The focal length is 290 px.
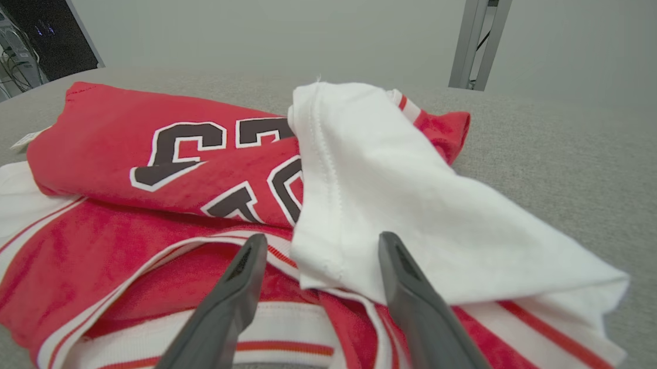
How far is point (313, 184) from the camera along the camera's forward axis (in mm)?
129

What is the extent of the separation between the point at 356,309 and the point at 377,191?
0.044 m

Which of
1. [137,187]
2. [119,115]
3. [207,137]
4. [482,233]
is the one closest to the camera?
[482,233]

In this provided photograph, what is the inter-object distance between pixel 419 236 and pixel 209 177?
9.5 centimetres

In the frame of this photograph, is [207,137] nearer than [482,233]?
No

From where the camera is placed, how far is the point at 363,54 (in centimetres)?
60.0

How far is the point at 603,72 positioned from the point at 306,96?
58.0 centimetres

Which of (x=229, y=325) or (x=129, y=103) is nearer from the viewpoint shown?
(x=229, y=325)

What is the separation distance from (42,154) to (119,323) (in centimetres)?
14.0

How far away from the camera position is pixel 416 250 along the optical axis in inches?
3.88

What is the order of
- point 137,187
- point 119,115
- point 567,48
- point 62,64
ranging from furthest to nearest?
point 62,64, point 567,48, point 119,115, point 137,187

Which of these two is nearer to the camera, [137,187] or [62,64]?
[137,187]

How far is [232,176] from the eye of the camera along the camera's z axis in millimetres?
133

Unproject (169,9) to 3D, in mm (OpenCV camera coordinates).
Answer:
(-372, -407, 692)

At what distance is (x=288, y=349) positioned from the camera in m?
0.103

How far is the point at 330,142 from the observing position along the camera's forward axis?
0.128 meters

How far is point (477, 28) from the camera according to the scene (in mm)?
518

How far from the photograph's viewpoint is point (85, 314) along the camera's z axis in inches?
4.10

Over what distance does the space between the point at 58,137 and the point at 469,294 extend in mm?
257

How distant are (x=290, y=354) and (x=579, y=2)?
2.015 feet

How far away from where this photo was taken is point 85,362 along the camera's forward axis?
100 mm

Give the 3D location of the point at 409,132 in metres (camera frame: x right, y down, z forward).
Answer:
(0.033, -0.021, 0.120)

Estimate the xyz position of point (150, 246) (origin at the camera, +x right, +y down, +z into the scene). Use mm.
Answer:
(-84, 29, 131)
